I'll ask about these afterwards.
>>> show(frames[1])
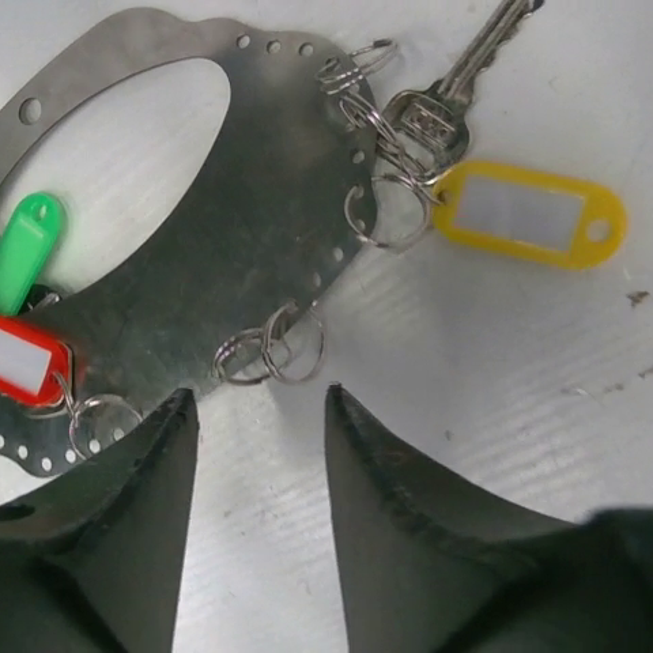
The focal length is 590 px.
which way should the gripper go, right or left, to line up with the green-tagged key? left
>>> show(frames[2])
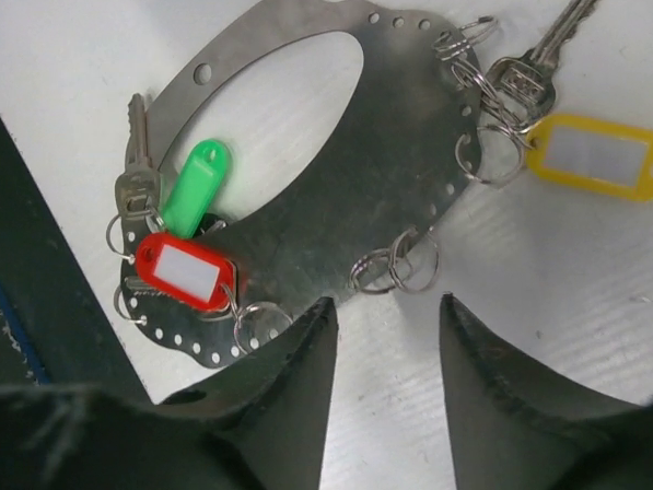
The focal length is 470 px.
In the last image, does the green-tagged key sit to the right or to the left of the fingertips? left
